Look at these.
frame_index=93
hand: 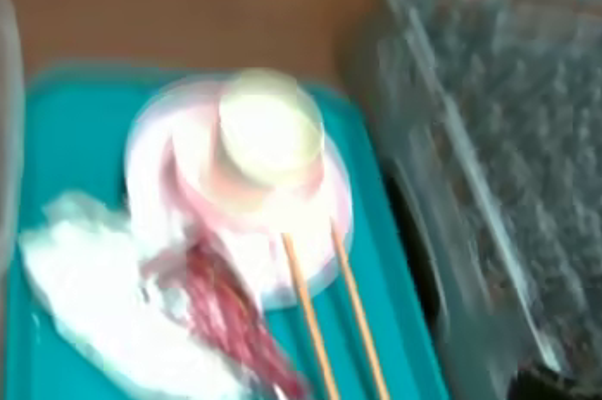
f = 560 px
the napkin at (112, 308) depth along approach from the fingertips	21.4 cm
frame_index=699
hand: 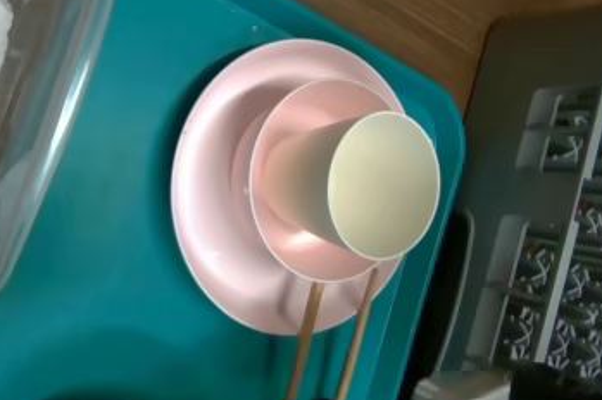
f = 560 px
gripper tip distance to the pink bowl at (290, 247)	23.1 cm
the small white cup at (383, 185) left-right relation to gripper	right
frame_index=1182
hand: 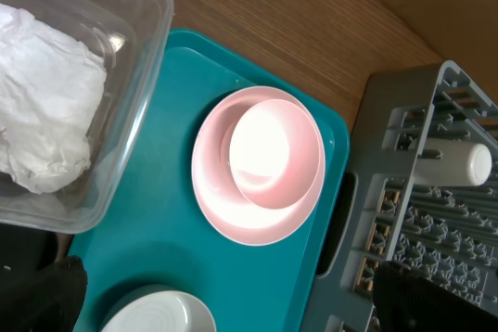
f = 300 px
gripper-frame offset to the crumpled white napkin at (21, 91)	16.2 cm left, then 2.2 cm up, then 16.2 cm forward
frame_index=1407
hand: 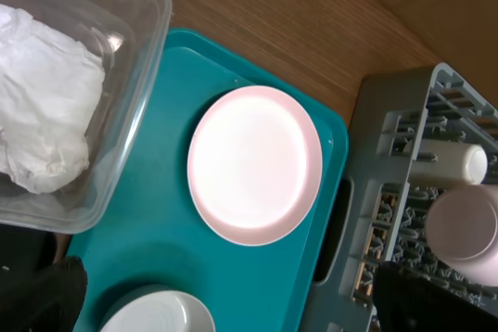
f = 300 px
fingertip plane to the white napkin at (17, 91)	16.1 cm
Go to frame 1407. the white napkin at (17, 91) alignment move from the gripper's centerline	16.5 cm left, then 2.3 cm up
